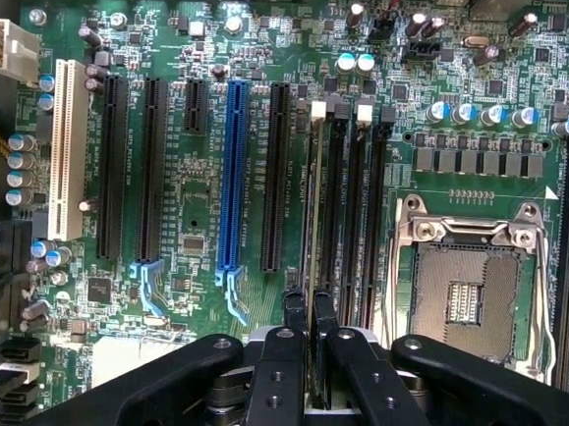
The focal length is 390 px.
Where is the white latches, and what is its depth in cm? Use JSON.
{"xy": [364, 108], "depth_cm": 17.0}
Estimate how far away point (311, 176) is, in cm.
18.9
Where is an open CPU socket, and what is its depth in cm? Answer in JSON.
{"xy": [463, 290], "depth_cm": 18.7}
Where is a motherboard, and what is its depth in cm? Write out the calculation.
Location: (199, 280)
Edges: (12, 201), (564, 184)
Apparent span = √((564 - 12)² + (201 - 184)²) = 552 px
Actual span ≈ 26.9 cm
Distance = focal length × actual span / apparent span = 390 × 26.9 / 552 = 19.0 cm
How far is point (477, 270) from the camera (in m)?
0.186
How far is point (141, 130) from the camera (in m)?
0.194
